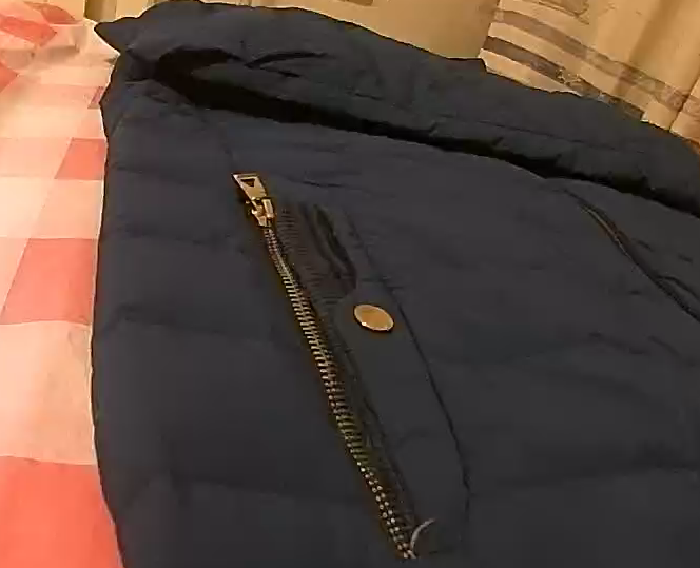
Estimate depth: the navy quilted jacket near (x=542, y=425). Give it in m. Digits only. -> 0.19
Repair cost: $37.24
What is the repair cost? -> The repair cost is $37.24.
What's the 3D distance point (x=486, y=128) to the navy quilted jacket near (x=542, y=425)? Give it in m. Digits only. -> 0.27
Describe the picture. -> A navy quilted jacket with a brass-toned zipper and a round snap button lies on a checked cloth, with beige striped fabric behind it.
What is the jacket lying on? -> It is lying on a red-and-white checked cloth.
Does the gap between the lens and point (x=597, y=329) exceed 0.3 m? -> no
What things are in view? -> Navy quilted jacket, checked cloth, striped beige fabric
